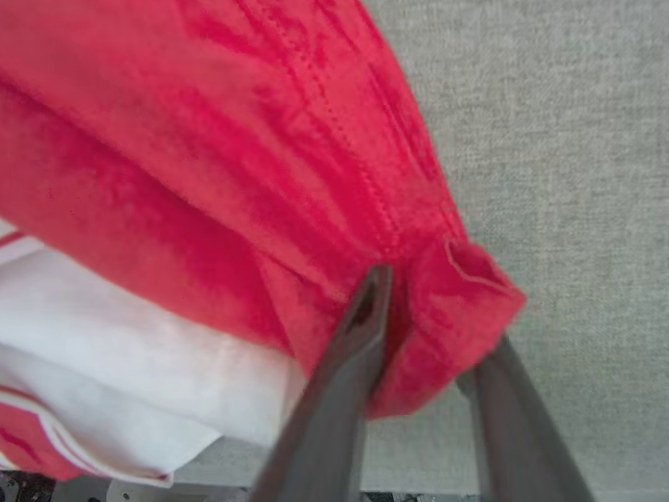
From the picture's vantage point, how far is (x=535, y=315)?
0.324 ft

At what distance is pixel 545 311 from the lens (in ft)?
0.321

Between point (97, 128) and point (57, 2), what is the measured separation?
0.103ft

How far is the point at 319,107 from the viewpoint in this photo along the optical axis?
9.3 cm

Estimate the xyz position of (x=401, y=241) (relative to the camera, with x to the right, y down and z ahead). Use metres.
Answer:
(0.016, -0.002, 0.094)

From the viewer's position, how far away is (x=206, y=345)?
109 mm

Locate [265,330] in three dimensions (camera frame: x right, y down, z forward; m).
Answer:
(-0.017, 0.020, 0.105)

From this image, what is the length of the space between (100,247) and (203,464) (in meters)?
0.080

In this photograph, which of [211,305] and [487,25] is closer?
[487,25]

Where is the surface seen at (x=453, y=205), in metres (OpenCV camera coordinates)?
(0.030, -0.011, 0.095)

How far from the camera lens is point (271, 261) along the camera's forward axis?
4.01 inches

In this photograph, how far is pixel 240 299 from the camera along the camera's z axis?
0.106 metres

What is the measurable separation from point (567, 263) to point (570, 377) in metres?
0.033

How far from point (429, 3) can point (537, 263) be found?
0.070 m

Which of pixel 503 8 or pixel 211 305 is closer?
pixel 503 8

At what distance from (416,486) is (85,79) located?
0.146 meters

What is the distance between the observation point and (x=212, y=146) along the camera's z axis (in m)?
0.099

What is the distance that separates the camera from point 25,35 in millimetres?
105

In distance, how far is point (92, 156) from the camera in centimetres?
11.2

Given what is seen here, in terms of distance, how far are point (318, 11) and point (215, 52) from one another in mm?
26
